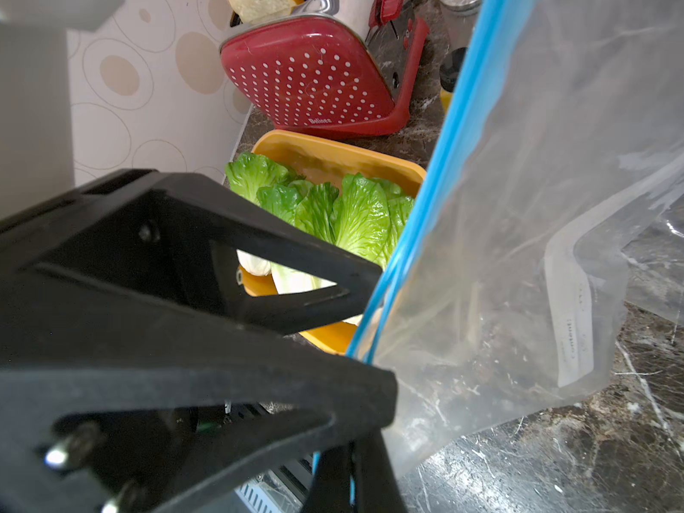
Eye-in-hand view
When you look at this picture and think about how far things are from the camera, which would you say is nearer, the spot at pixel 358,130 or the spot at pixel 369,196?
The spot at pixel 369,196.
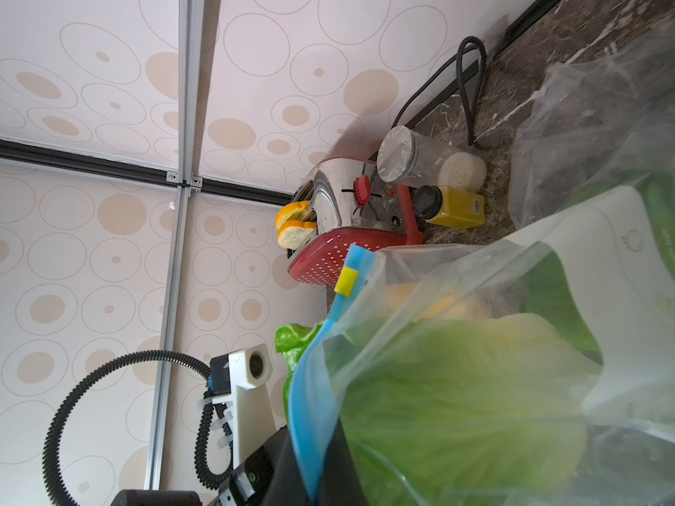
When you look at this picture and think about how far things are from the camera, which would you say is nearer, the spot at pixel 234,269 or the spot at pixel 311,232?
The spot at pixel 311,232.
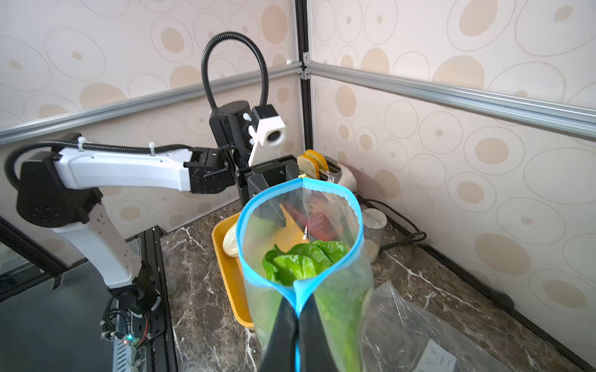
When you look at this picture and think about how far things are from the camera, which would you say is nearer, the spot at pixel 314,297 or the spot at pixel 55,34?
The spot at pixel 314,297.
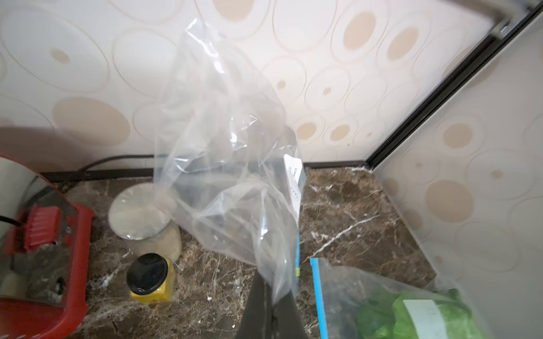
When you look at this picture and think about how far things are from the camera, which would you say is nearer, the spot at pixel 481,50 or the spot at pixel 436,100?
The spot at pixel 481,50.
